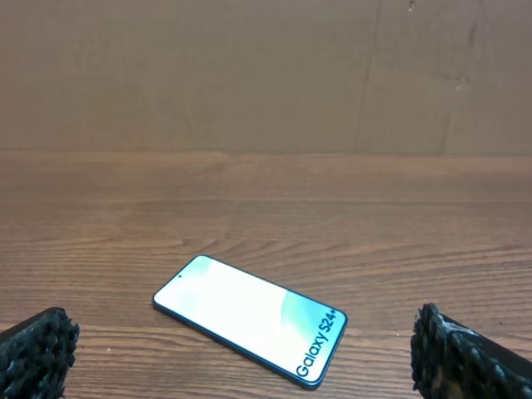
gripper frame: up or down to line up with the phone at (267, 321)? down
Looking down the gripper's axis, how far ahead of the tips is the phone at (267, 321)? 15.1 cm
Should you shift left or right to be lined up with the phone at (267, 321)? right
